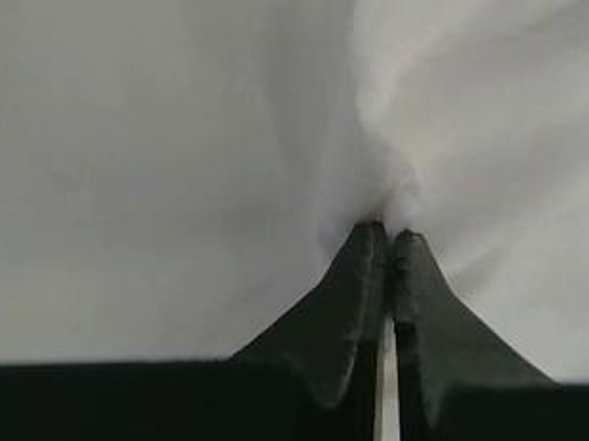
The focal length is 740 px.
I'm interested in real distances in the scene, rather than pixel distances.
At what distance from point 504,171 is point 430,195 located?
1.7 centimetres

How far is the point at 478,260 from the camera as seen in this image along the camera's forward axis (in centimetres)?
15.9

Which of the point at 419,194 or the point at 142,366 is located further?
the point at 419,194

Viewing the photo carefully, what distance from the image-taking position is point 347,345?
90 millimetres

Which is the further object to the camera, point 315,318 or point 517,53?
point 517,53

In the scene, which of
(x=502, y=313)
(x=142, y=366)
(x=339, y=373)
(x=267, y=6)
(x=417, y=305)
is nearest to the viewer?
(x=142, y=366)

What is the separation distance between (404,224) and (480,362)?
0.07m

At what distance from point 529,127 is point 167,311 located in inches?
3.22

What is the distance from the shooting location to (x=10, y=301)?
0.15 m

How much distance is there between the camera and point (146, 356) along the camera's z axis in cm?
15.4

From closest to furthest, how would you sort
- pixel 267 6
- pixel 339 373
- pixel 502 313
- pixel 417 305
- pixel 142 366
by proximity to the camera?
pixel 142 366, pixel 339 373, pixel 417 305, pixel 267 6, pixel 502 313

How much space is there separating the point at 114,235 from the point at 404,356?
7.6 centimetres

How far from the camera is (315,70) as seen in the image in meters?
0.14

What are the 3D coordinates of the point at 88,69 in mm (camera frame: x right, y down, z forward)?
(-37, -28, 140)

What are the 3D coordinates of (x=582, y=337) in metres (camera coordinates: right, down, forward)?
(0.066, 0.027, 0.165)

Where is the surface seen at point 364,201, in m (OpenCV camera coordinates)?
(0.014, -0.004, 0.149)

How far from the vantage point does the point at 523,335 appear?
16.4 centimetres

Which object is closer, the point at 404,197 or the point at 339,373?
the point at 339,373

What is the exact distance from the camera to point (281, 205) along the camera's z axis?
5.83 inches

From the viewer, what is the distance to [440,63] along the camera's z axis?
14.6cm

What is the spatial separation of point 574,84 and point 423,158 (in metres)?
0.04

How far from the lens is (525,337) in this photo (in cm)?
16.4
